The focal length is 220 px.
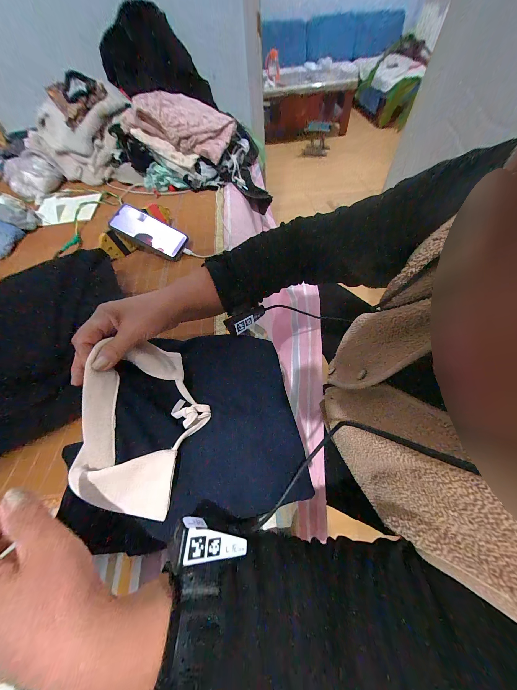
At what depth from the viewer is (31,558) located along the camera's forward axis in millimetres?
161

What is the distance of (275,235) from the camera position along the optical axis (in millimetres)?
314

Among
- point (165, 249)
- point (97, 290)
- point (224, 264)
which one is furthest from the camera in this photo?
point (165, 249)

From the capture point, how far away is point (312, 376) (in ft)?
1.960

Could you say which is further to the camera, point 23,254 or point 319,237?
point 23,254

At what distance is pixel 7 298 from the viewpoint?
399mm

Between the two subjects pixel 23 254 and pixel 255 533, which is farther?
pixel 23 254

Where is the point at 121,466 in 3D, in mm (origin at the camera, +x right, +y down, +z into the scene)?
(-154, 136, 246)

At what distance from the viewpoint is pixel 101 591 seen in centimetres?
16.2

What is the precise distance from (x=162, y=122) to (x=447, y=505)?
3.265 ft

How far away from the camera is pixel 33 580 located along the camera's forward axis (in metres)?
0.154

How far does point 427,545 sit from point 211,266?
1.237 ft

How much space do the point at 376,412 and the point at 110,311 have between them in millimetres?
349

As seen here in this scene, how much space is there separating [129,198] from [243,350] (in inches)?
30.64

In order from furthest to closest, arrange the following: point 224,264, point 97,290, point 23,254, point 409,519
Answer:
point 23,254, point 97,290, point 224,264, point 409,519

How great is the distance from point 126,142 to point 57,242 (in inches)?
15.39

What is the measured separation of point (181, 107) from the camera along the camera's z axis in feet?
2.237

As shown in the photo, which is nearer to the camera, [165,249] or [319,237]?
[319,237]

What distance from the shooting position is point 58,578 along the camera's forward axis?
0.156 m

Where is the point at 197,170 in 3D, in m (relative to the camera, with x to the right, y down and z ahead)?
(-0.191, -0.542, 0.682)

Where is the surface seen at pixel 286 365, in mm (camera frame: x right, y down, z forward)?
(86, 63, 664)

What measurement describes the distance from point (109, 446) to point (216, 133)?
87.2cm

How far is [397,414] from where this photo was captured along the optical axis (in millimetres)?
250
